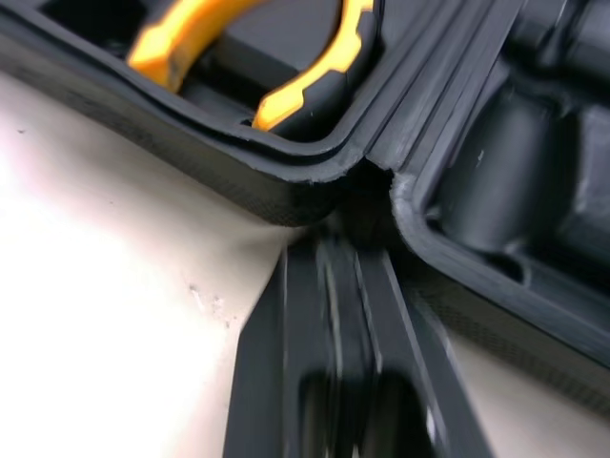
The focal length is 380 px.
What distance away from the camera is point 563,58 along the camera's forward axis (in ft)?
0.391

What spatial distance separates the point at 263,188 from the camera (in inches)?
3.28

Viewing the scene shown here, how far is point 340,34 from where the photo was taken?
0.096 metres

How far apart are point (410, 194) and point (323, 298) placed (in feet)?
0.090

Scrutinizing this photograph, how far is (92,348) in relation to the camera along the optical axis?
3.39 inches

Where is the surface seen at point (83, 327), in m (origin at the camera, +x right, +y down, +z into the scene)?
(-0.053, 0.024, 0.088)

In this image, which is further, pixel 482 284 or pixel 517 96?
pixel 517 96

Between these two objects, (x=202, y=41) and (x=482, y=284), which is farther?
(x=202, y=41)

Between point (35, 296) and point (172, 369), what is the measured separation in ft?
0.129

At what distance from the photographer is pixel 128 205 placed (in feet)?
0.326

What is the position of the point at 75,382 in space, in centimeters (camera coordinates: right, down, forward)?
(-5.1, 3.4, 8.3)

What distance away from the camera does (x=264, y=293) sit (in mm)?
74

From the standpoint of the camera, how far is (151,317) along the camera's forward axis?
0.295ft

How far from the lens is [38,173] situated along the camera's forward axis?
0.336 ft

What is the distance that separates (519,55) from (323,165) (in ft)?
0.293

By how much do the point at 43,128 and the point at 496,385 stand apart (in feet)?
0.450

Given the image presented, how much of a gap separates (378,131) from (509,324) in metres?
0.047

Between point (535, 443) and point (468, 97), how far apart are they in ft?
0.258

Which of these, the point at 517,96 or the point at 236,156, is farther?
the point at 517,96

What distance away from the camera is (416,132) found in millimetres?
82

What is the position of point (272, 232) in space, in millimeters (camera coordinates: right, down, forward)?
(-9, 1, 97)
